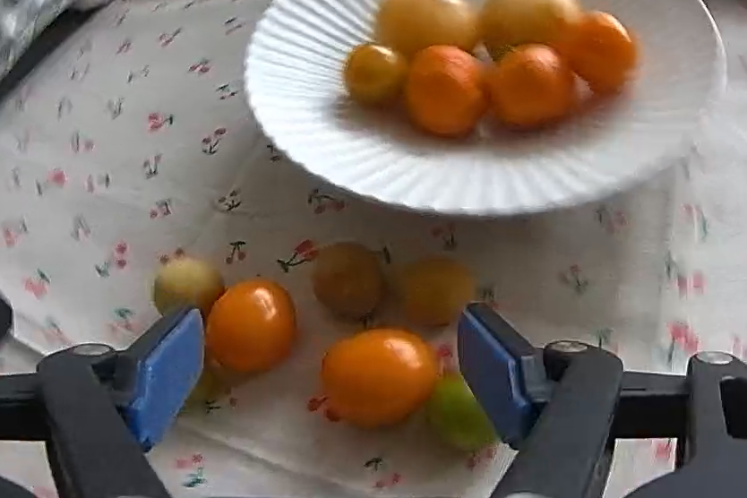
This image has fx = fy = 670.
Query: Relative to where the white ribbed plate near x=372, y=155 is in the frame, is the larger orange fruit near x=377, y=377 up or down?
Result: Down
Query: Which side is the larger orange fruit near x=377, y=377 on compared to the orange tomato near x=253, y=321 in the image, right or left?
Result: Right
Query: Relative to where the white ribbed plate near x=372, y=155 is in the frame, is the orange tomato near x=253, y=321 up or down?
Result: Down
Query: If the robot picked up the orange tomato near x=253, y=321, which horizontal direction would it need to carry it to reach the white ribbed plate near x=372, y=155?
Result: Right
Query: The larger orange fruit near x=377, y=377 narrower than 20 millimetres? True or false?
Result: False
